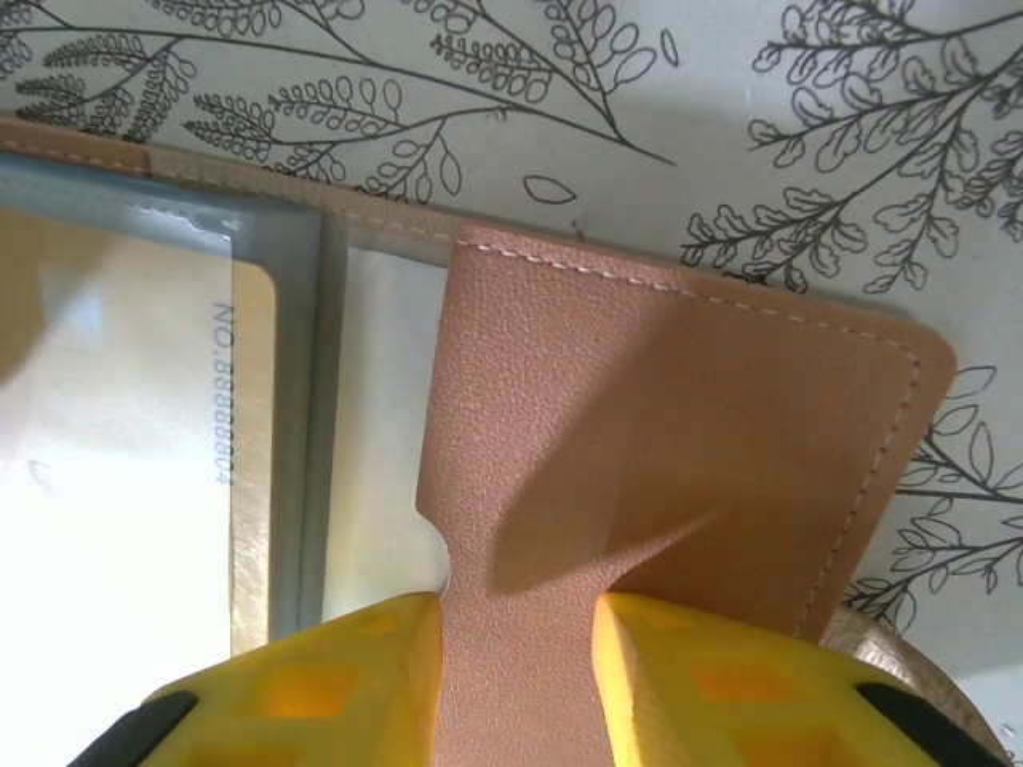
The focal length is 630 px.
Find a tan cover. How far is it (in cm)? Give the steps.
Location: (680, 435)
Edges: (419, 488), (850, 572)
Size in pixels = √((850 - 419)² + (572 - 488)²) = 439 px
True size ≈ 5.9 cm
Depth = focal length × true size / size in pixels = 630 × 5.9 / 439 = 8.5 cm
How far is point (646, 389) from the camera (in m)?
0.077
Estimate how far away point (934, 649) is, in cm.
8.7
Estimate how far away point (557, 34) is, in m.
0.070
